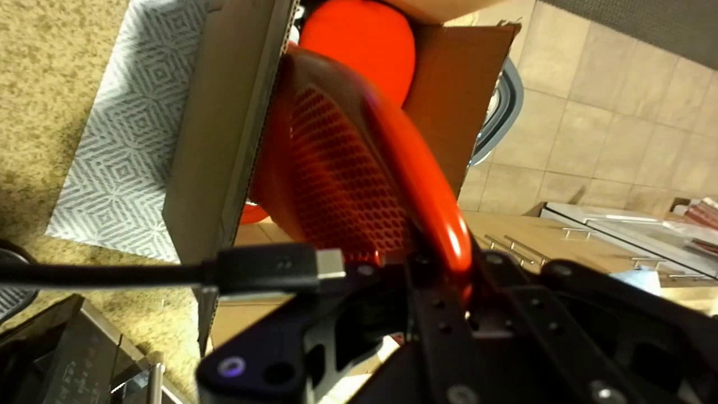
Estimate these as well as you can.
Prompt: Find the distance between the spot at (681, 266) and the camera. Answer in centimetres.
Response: around 144.7 cm

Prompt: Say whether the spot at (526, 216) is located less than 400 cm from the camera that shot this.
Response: yes

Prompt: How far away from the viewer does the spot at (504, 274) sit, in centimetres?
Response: around 12.1 cm

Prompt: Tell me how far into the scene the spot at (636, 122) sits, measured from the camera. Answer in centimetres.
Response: around 213.4 cm

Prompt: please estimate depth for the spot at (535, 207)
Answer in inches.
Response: around 79.4 in

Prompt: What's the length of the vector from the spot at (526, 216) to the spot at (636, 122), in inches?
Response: around 33.2 in

